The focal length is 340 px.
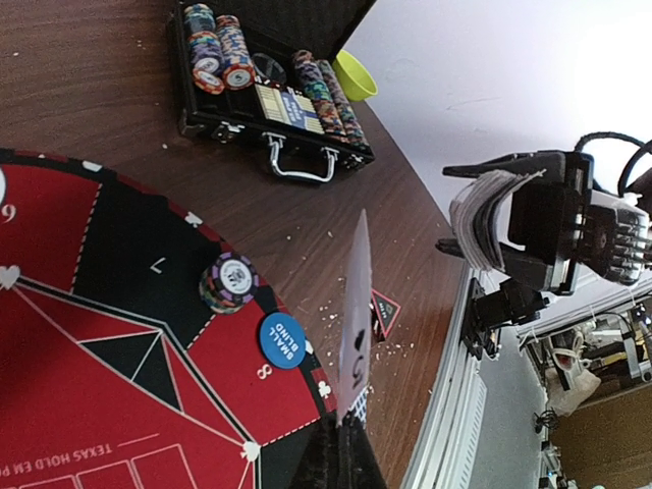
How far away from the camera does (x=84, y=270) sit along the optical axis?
18.3 centimetres

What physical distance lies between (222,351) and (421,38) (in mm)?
708

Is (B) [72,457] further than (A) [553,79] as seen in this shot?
No

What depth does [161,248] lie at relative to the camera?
0.234 meters

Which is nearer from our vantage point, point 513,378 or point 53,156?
point 53,156

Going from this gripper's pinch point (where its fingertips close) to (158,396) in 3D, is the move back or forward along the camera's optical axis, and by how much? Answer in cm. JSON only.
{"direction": "forward", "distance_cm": 9.5}

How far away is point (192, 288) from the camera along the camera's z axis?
240 millimetres

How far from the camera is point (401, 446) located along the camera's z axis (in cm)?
33.6

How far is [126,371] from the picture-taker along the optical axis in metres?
0.180

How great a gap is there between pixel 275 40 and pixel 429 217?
0.428 m

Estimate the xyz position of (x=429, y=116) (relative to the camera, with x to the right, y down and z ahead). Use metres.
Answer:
(0.204, -0.301, 0.689)

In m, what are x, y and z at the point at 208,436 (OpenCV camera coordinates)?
(-0.087, 0.124, 0.200)

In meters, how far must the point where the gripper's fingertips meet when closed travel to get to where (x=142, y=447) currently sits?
0.155

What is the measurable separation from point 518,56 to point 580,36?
0.148 m

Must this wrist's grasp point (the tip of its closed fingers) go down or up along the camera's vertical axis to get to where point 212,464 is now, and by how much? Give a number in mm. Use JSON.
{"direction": "down", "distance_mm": 89}

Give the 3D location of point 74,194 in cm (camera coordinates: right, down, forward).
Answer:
(-18.5, -4.3, 19.3)

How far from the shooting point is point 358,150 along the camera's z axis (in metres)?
0.463

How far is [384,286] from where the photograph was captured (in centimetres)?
43.6

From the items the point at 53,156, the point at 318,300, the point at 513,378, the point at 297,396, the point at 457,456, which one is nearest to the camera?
the point at 53,156

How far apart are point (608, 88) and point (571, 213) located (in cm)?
59.2

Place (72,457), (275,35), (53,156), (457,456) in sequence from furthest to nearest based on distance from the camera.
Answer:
(275,35), (457,456), (53,156), (72,457)

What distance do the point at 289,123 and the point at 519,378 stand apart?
743 millimetres

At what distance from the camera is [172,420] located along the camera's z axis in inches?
7.40

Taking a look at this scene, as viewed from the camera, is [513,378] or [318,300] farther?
[513,378]

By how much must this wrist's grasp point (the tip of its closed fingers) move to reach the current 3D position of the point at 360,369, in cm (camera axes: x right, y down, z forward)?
(0.6, -1.9, 0.3)

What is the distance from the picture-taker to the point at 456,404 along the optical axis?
1.483 feet

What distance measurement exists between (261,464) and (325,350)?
127 mm
